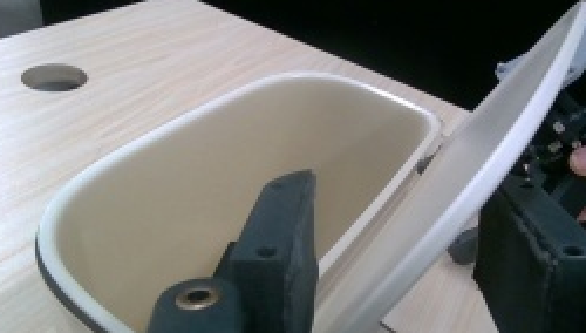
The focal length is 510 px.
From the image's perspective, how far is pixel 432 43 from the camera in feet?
3.52

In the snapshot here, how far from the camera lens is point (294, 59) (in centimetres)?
58.0

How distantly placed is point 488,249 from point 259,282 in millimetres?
46

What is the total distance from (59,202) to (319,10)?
3.672 ft

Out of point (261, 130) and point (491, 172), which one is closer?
point (491, 172)

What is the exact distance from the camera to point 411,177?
0.617 feet

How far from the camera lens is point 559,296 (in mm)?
70

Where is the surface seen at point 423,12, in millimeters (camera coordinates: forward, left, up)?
(1056, -276, 324)

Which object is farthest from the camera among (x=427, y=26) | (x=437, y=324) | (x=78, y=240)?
(x=427, y=26)

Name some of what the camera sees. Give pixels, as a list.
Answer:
- cream lid (462, 174)

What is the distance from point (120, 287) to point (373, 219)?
0.287ft

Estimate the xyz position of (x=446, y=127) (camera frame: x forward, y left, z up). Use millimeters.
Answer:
(495, -154, 39)

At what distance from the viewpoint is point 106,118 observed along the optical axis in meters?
0.43

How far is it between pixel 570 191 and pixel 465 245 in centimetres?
7.7

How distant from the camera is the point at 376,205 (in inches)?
6.50

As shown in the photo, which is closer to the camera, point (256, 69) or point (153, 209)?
point (153, 209)

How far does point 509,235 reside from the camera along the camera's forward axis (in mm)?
84

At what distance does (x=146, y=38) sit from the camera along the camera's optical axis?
1.829 ft
